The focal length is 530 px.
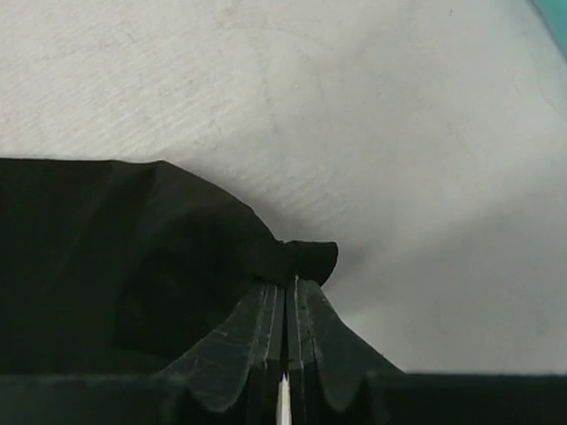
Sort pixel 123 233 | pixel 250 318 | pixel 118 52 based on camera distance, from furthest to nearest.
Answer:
pixel 118 52 > pixel 123 233 > pixel 250 318

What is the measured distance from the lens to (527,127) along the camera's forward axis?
0.737 ft

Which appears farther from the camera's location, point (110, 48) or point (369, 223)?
point (110, 48)

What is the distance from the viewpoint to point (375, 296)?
0.750 feet

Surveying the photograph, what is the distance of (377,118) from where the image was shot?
0.234 metres

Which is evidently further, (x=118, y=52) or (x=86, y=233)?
(x=118, y=52)

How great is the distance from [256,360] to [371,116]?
6.65 inches

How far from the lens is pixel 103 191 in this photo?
0.230 meters

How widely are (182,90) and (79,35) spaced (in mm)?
60

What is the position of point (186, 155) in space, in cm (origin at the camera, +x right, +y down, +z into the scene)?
(-4.5, -2.6, 24.5)

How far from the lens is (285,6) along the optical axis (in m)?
0.243

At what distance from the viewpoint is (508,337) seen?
220 millimetres

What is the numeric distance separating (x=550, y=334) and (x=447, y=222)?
0.207 ft

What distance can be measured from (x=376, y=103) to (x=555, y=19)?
8.0 cm

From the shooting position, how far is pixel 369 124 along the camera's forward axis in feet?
0.768

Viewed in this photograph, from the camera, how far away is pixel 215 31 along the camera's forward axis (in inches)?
9.73

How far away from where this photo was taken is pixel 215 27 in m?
0.247

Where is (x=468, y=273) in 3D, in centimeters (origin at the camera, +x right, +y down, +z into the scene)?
(7.9, 2.6, 22.4)

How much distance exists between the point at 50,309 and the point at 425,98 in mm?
184

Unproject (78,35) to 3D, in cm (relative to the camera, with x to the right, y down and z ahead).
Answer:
(-10.0, -8.6, 25.7)

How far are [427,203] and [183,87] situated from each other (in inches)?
4.86

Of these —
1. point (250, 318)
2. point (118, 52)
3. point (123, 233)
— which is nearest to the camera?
point (250, 318)

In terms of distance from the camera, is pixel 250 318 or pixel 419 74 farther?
pixel 419 74
